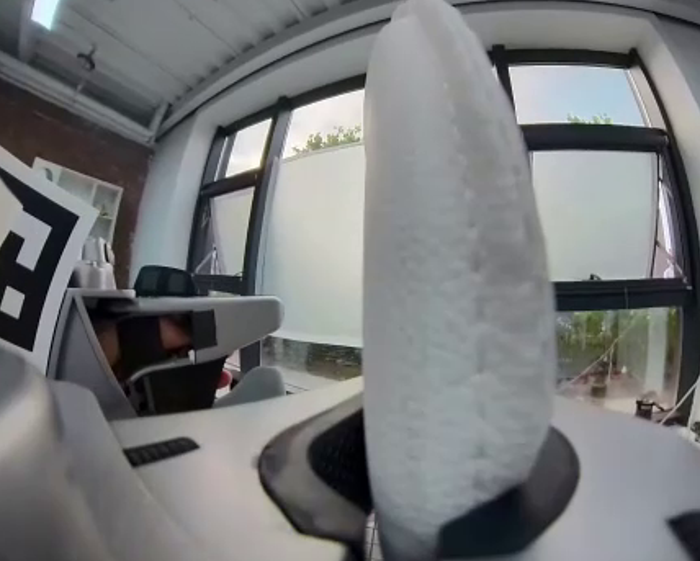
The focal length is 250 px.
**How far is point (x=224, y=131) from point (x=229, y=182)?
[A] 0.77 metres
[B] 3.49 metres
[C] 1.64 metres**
[A] 0.77 metres

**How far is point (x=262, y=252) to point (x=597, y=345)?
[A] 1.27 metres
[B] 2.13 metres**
[B] 2.13 metres

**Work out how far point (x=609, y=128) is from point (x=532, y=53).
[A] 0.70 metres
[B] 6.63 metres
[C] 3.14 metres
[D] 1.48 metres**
[A] 0.70 metres

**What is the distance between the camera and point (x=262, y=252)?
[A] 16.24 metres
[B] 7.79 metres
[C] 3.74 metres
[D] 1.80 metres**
[D] 1.80 metres

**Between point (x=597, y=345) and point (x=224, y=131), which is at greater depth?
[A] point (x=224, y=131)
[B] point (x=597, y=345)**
[A] point (x=224, y=131)

